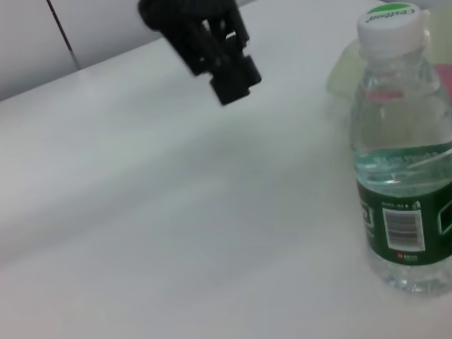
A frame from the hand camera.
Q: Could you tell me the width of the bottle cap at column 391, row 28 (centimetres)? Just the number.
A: 3.1
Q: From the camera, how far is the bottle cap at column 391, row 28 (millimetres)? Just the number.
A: 295
